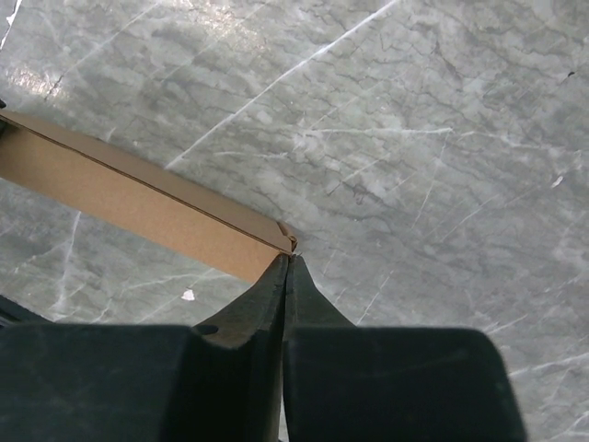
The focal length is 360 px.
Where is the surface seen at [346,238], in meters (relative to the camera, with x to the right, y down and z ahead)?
(0.031, 0.014, 0.247)

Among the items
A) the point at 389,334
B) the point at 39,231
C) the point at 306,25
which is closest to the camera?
the point at 389,334

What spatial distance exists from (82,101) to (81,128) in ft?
0.053

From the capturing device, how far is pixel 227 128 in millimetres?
227

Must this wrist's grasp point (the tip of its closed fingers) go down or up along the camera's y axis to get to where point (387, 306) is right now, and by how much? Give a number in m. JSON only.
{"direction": "down", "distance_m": 0.045}

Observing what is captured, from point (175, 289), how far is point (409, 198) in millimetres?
174

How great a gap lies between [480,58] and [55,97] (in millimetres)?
262

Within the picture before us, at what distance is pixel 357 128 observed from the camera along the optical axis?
0.751ft

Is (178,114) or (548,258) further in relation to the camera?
(548,258)

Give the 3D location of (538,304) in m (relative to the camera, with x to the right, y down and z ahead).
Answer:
(0.175, 0.063, 0.263)

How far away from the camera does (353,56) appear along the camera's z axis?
21.8 cm

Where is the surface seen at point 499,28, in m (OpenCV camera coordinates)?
(0.119, -0.115, 0.216)

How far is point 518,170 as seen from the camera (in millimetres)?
238

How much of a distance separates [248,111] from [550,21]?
0.624ft

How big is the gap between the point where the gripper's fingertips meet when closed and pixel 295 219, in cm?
9.6

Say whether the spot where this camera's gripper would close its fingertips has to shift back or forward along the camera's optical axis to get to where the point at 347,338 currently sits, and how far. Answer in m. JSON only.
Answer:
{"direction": "back", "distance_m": 0.116}

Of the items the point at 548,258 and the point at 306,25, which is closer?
the point at 306,25

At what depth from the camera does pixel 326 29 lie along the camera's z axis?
214 mm

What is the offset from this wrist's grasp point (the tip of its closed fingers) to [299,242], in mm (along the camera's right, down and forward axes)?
(4, -2, 98)

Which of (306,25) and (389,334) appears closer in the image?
(389,334)

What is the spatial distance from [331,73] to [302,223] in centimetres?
9.6

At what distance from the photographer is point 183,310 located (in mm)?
259

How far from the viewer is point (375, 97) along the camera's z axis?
0.736 ft

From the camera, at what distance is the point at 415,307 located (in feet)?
0.859

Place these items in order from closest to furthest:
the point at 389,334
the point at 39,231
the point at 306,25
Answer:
the point at 389,334, the point at 306,25, the point at 39,231

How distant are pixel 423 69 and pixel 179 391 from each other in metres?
0.233

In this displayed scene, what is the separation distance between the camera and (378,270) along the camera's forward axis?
25.4 centimetres
